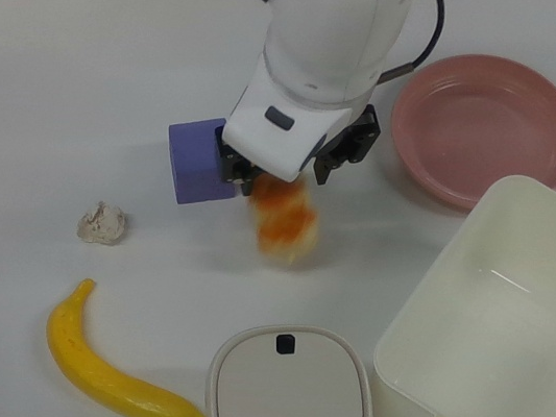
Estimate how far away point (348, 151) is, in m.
0.839
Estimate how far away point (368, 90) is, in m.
0.663
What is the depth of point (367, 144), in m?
0.815
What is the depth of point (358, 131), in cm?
80.4
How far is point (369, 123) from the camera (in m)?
0.793
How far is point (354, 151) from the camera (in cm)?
82.6
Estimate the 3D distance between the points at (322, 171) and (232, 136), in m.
0.207
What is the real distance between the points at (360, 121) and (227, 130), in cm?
16.7
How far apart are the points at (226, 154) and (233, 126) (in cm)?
10.7
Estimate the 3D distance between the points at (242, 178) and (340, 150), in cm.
9.3
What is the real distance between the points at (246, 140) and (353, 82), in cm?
8.5
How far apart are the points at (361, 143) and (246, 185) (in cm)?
11.4
